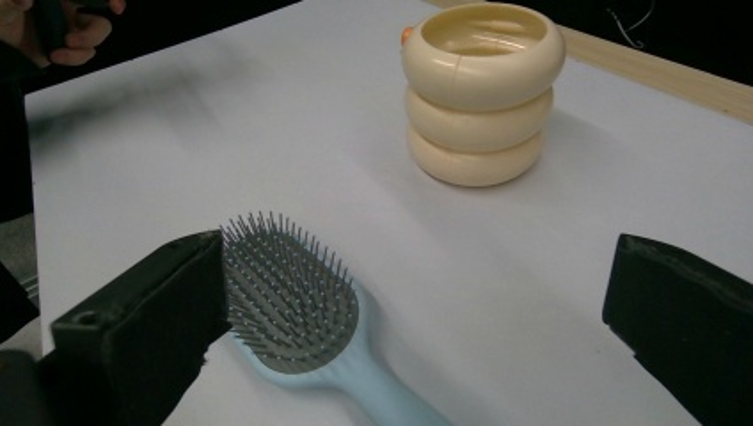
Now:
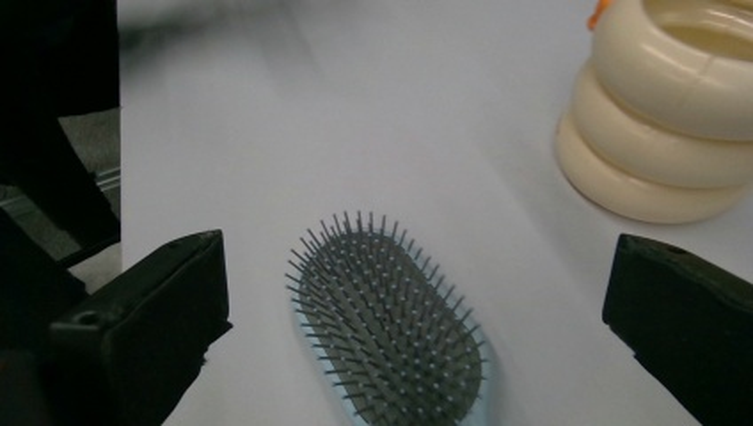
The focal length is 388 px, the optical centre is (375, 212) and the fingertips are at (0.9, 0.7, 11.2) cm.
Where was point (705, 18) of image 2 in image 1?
[480, 42]
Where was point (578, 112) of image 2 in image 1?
[411, 116]
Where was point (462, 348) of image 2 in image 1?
[342, 296]
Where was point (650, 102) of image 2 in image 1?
[439, 91]
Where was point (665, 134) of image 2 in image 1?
[458, 113]
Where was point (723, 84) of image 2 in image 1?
[472, 70]
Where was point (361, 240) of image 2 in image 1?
[255, 232]
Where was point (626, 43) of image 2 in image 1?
[415, 58]
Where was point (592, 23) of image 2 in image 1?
[401, 54]
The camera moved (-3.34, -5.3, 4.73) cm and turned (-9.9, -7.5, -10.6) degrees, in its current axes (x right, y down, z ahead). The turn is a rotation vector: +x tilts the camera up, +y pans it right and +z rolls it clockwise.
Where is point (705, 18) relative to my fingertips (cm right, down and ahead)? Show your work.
Same point in image 1: (480, 42)
Lens distortion: small
Corrected for the turn = (480, 42) rotated by (9.9, 7.5, 10.6) degrees = (592, -26)
Shift in x = 592 - 705 = -113 px
Pixels from centre = 592 - 375 = 217 px
Depth = (focal length * move right - pixels from centre * move ahead) / shift = (388 * (-3.34) - 217 * 4.73) / (-113) = (-1295.92 - 1026.41) / (-113) = -2322.33 / (-113) = 20.6 cm
Right of the camera ~ 17.7 cm
Down from the camera ~ -10.4 cm
From the fingertips = (right, down, depth) - fingertips = (17.7, -10.4, 20.6) - (0.9, 0.7, 11.2) = (16.8, -11.1, 9.4) cm
Between the fingers? no
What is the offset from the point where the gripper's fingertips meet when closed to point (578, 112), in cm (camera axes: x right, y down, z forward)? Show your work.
Same point in image 1: (411, 116)
Lens distortion: small
Corrected for the turn = (411, 116) rotated by (9.9, 7.5, 10.6) degrees = (492, 52)
Shift in x = 492 - 578 = -86 px
Pixels from centre = 492 - 375 = 117 px
Depth = (focal length * move right - pixels from centre * move ahead) / shift = (388 * (-3.34) - 117 * 4.73) / (-86) = (-1295.92 - 553.41) / (-86) = -1849.33 / (-86) = 21.5 cm
Right of the camera = (x - centre x) * depth / focal length = (578 - 375) * 21.5 / 388 = 11.2 cm
Down from the camera = (y - centre y) * depth / focal length = (112 - 212) * 21.5 / 388 = -5.5 cm
From the fingertips = (right, down, depth) - fingertips = (11.2, -5.5, 21.5) - (0.9, 0.7, 11.2) = (10.3, -6.2, 10.3) cm
Between the fingers? no
